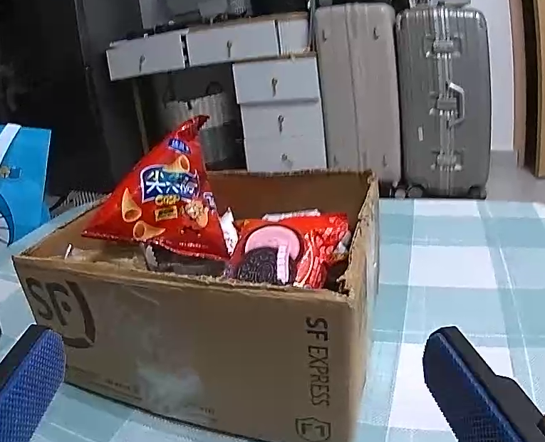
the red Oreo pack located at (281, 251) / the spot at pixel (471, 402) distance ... 15.4 cm
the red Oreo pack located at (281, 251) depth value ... 22.8 cm
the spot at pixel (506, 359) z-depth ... 24.3 cm
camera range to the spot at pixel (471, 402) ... 8.1 cm
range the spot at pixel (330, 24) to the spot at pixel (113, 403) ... 164.3 cm
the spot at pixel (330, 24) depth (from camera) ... 159.6 cm
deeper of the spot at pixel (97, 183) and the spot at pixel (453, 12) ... The spot at pixel (97, 183)
